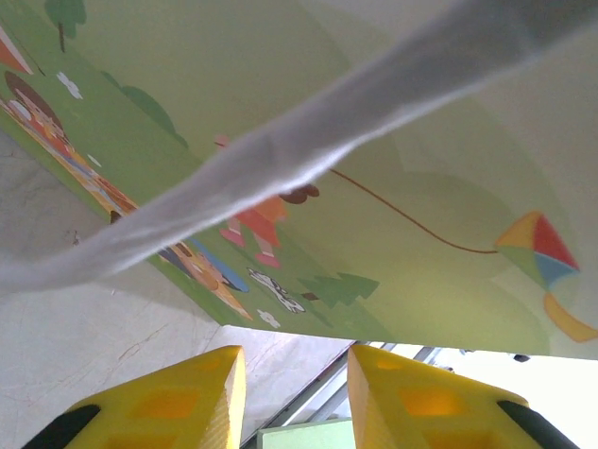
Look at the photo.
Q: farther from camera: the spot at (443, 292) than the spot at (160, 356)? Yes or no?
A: No
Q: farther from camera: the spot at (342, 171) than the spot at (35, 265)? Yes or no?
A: No
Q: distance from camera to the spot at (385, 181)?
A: About 2.7 inches
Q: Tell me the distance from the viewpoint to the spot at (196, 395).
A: About 2.7 inches
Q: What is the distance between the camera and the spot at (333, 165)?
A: About 2.8 inches
